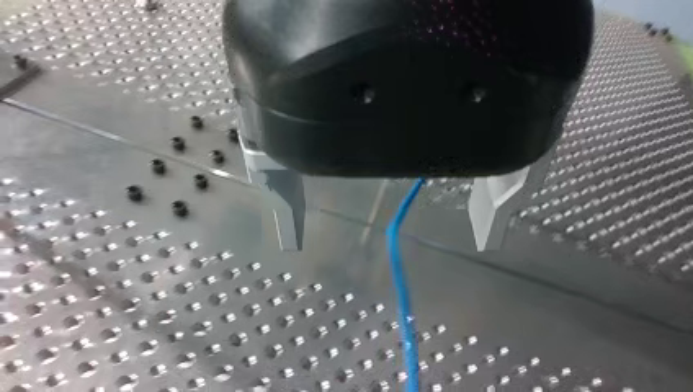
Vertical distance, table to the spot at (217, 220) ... 0.0 cm.
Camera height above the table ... 25.0 cm.
